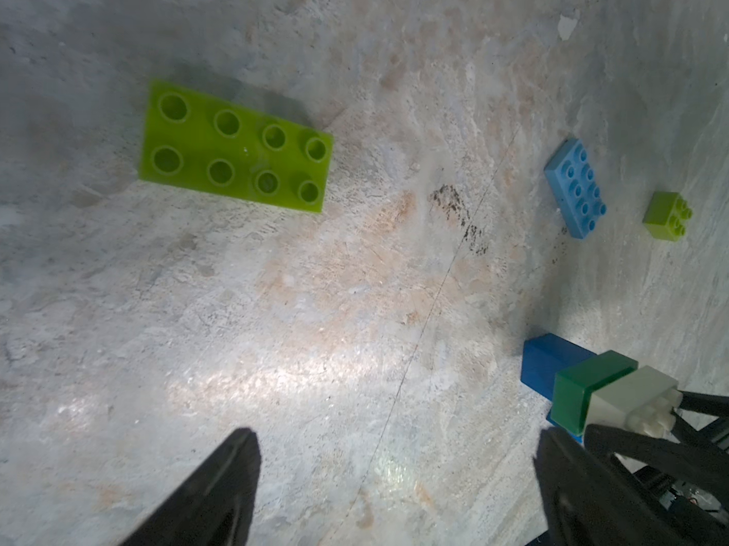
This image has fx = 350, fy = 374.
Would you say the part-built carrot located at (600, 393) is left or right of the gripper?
right

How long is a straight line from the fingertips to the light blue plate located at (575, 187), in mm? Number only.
209

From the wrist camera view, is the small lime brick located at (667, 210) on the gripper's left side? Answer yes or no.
No.

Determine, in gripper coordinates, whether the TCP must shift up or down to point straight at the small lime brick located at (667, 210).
down

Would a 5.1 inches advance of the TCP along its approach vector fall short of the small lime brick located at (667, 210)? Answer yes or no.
Yes.

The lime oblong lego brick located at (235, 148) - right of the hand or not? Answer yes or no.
No.

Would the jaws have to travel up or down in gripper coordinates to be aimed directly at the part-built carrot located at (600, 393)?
down

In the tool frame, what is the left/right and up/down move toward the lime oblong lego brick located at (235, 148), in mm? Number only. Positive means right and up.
-60, 60

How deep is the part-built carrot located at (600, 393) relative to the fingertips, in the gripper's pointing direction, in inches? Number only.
3.2

